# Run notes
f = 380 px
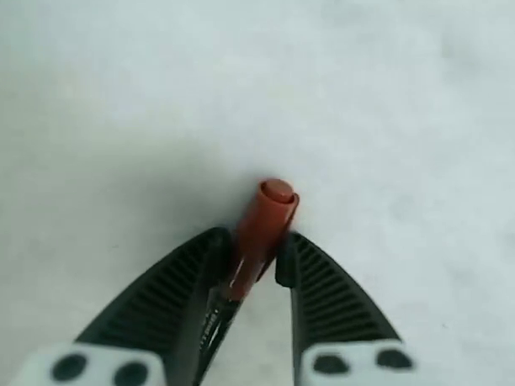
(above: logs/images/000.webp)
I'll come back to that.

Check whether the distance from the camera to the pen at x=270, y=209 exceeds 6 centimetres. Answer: Yes
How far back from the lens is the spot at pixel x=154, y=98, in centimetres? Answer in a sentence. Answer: I'd estimate 12 centimetres.
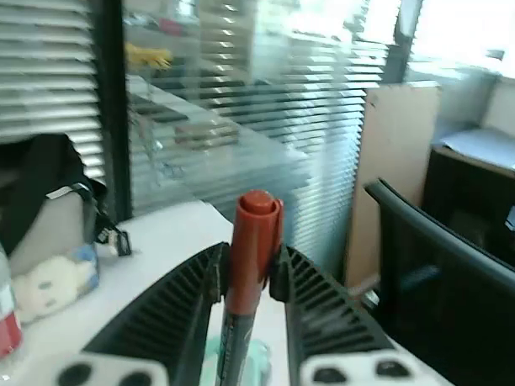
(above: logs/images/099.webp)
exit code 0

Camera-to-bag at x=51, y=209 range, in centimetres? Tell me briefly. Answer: 45 centimetres.
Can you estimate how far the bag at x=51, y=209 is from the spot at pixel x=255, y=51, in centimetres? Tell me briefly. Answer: Best guess: 60 centimetres.
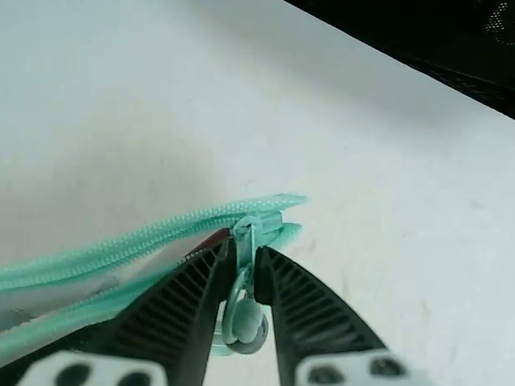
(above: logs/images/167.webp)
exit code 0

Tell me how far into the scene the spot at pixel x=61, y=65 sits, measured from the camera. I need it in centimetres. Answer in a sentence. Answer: Its depth is about 38 centimetres.
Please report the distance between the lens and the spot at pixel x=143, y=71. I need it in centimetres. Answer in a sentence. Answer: Its depth is about 39 centimetres.
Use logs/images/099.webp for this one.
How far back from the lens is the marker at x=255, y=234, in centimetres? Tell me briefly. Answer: Maybe 12 centimetres.
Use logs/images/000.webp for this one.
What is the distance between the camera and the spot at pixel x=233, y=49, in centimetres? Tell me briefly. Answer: About 11 centimetres from the camera.
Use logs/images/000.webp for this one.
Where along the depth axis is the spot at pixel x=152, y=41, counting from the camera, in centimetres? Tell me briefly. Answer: Depth: 11 centimetres.
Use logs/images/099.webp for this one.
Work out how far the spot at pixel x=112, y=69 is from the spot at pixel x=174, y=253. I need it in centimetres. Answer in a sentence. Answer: That's roughly 33 centimetres.
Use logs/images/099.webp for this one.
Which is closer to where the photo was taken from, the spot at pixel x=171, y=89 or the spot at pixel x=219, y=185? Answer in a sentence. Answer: Pretty sure it's the spot at pixel x=171, y=89.
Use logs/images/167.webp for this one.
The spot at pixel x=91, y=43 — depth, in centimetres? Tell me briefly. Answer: Roughly 40 centimetres from the viewpoint.
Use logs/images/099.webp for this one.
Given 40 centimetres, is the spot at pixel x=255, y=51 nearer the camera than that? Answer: No
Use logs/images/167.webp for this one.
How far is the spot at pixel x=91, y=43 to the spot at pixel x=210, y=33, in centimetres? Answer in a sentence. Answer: That's roughly 13 centimetres.
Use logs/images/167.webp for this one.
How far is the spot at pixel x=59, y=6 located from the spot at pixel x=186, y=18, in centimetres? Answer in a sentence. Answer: It comes to 14 centimetres.
